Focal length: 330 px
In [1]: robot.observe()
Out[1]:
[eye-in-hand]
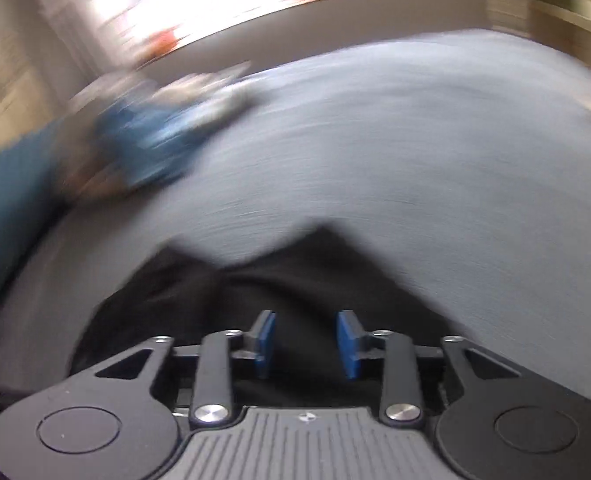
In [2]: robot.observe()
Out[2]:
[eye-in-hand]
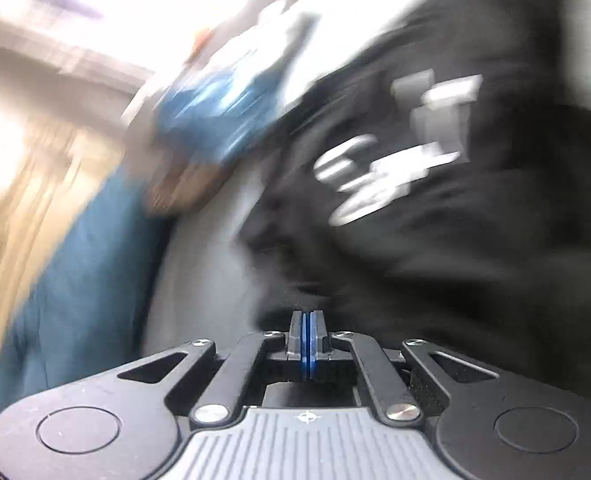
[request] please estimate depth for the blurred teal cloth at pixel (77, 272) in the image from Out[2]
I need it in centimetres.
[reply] around 66.6 cm
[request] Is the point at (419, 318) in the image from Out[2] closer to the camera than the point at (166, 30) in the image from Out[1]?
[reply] yes
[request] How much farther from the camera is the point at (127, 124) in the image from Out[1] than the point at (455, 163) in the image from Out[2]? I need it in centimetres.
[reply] 43.9 cm
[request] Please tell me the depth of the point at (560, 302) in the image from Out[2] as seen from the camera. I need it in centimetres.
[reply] around 10.9 cm
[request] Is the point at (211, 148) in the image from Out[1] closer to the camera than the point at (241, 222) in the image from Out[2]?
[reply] no
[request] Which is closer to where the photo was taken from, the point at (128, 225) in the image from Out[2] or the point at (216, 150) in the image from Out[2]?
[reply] the point at (216, 150) in the image from Out[2]
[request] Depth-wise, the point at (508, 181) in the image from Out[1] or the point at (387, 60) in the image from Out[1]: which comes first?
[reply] the point at (508, 181) in the image from Out[1]
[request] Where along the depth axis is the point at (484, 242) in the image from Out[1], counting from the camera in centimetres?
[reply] around 28.0 cm
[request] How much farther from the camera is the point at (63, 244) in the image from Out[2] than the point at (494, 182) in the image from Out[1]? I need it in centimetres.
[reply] 42.9 cm
